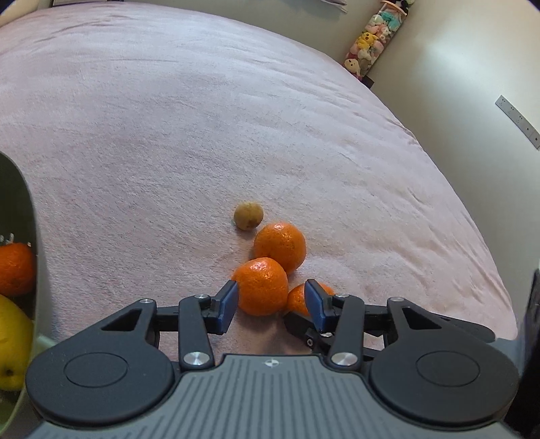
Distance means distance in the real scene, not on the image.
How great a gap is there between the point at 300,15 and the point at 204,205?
219.2 centimetres

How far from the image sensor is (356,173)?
0.41 meters

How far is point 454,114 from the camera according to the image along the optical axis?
1284 mm

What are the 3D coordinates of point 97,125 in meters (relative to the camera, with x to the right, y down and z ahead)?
(-0.215, -0.124, 0.239)

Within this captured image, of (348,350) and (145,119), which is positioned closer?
(348,350)

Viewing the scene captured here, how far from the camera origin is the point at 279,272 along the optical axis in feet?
0.62

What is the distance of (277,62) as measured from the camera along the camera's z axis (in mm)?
655

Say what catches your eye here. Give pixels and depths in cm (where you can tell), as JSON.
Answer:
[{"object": "grey-green bowl", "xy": [24, 209]}, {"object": "small brown fruit", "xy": [248, 215], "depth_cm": 23.2}, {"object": "yellow fruit", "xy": [12, 341]}]

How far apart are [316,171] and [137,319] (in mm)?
315

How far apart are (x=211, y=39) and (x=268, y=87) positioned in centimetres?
34.0

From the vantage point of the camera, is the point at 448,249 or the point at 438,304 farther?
the point at 448,249

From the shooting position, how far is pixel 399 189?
0.45 meters

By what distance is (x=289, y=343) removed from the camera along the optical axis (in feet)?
0.63

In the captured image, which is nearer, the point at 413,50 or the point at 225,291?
the point at 225,291

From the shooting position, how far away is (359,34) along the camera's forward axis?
68.74 inches

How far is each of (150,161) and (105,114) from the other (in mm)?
117

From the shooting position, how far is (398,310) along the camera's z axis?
85 millimetres

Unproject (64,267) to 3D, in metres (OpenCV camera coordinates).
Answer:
(-0.162, 0.032, 0.146)
